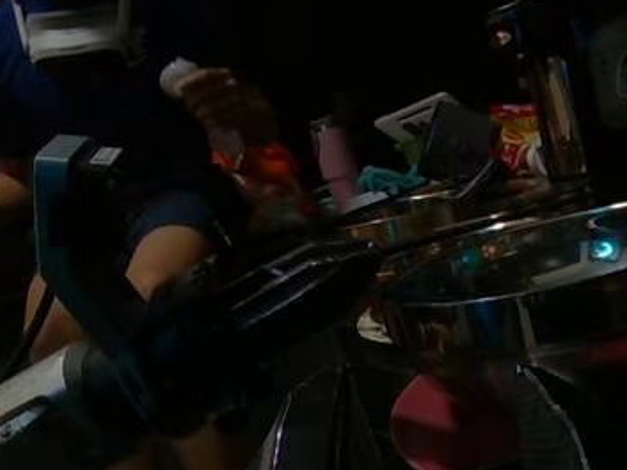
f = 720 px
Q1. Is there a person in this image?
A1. Yes.

